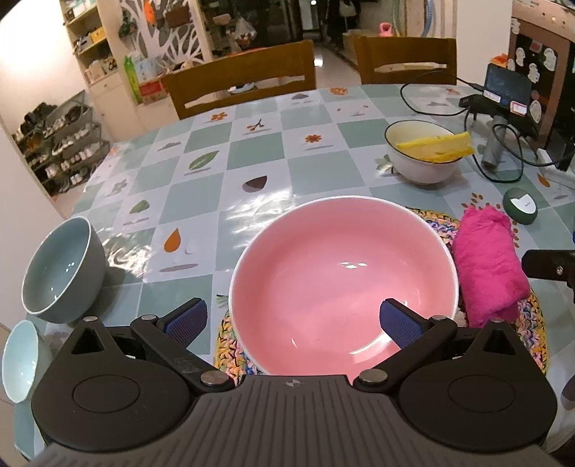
From where the camera is, is the spot at (179,227) the more distant one compared to the spot at (139,54)? Answer: No
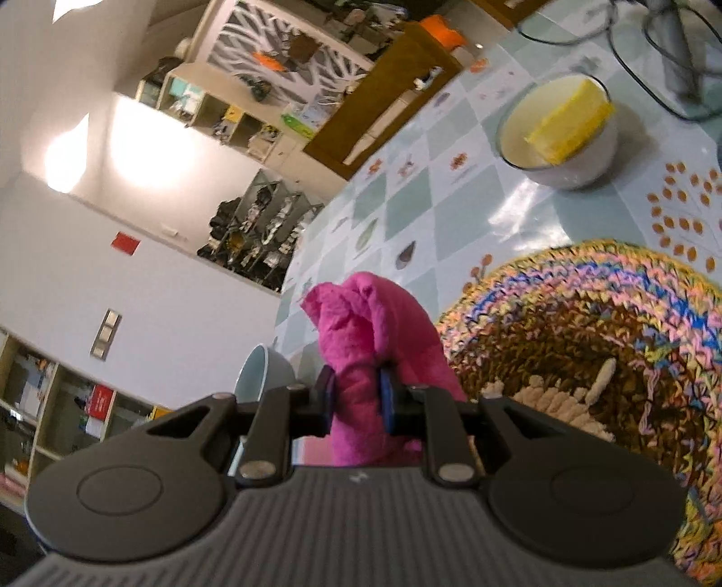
From where the camera is, is the spot at (349,244) the more distant one compared to the spot at (411,328)? Answer: Yes
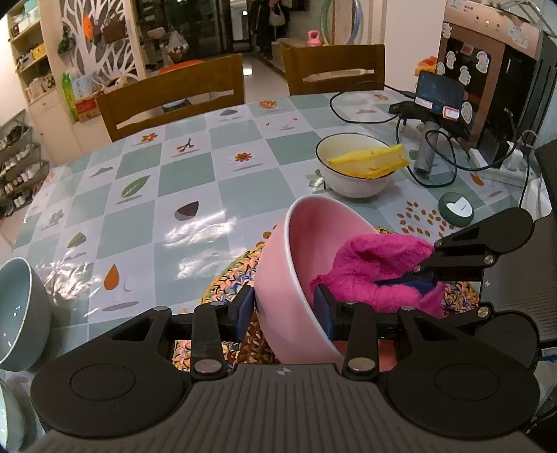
From where the camera is, is the spot at (162,294) the more distant one compared to the spot at (444,421)? Answer: Yes
